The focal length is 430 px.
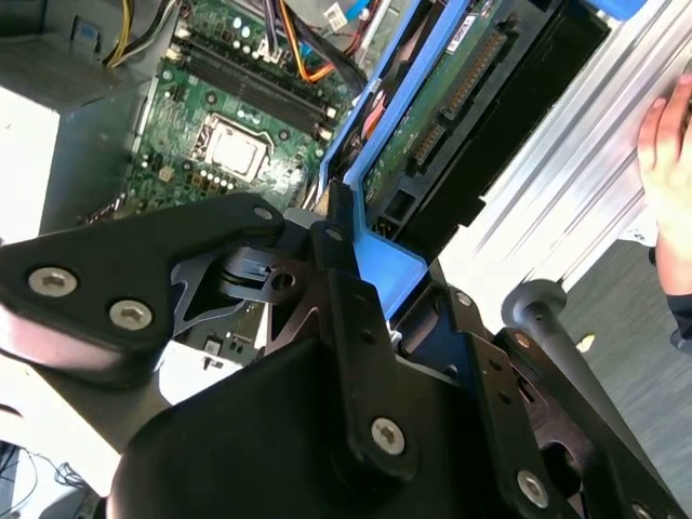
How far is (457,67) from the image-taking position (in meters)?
0.119

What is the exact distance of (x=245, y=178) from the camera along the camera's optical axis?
0.438 metres

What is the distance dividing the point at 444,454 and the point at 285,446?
0.029 metres

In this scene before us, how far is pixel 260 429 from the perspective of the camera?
0.062 meters

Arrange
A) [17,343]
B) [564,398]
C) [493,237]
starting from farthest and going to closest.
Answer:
1. [493,237]
2. [564,398]
3. [17,343]

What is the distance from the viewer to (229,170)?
0.433 m

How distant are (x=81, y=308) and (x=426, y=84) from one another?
113 mm

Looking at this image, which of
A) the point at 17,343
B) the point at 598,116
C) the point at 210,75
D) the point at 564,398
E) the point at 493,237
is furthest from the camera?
the point at 493,237

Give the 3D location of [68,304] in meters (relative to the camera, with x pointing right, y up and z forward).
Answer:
(-0.041, -0.007, 0.062)

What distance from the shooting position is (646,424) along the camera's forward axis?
190.2 centimetres

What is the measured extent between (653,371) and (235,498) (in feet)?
7.095

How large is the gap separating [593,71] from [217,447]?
1.569 feet

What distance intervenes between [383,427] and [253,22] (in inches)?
15.44

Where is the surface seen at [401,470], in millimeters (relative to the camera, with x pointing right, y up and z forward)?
(8, -30, 60)

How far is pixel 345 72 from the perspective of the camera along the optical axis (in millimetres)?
329

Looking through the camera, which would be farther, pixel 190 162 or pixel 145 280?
pixel 190 162

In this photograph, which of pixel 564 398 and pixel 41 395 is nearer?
pixel 41 395

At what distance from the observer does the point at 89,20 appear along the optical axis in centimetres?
37.8

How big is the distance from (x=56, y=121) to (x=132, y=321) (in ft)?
0.918

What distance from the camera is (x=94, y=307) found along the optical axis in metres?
0.064

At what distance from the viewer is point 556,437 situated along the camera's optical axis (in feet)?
0.318

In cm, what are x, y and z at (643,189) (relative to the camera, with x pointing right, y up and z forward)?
(32.6, 7.3, 46.2)

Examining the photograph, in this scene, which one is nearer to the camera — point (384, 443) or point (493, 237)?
point (384, 443)
